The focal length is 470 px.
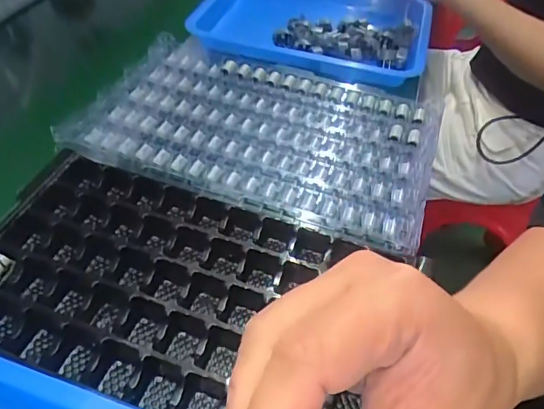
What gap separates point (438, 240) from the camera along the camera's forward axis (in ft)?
4.03

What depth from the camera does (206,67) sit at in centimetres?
58.2

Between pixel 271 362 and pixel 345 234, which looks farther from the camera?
pixel 345 234

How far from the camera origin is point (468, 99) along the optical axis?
0.80 meters

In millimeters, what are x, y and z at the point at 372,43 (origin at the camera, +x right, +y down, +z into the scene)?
(140, -223, 650)

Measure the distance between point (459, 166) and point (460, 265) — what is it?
0.56 metres

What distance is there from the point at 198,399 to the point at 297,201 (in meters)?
0.19

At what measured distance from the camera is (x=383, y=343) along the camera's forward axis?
5.72 inches

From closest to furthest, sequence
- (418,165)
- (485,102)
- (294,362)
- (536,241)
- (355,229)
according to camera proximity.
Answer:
(294,362) → (536,241) → (355,229) → (418,165) → (485,102)

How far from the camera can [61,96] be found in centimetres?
155.4

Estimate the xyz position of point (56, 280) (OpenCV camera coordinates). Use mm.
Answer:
(-169, 60, 367)

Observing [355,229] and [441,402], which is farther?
[355,229]

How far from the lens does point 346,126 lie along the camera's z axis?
0.53 m

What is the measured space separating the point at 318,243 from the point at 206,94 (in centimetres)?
24.0

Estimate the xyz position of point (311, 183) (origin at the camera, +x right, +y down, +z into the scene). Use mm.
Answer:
(38, -20, 451)

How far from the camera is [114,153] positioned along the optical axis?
0.47m

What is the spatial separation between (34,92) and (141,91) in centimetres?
116.6

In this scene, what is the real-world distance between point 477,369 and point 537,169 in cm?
72.0

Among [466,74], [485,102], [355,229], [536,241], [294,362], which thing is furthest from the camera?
[466,74]

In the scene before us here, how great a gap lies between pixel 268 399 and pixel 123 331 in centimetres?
23.6

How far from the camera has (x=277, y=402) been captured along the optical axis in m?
0.14

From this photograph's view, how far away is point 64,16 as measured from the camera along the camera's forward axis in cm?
151.5

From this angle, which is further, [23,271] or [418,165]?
[418,165]
